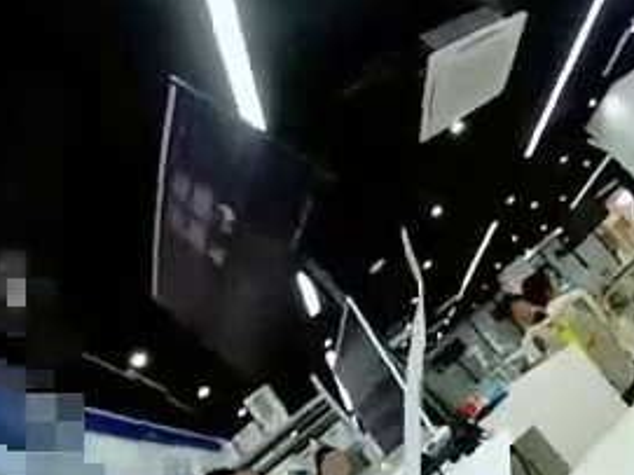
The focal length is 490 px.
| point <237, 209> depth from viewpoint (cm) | 85 |
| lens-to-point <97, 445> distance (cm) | 287 |
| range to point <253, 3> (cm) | 232 |
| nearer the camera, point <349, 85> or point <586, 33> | point <349, 85> |
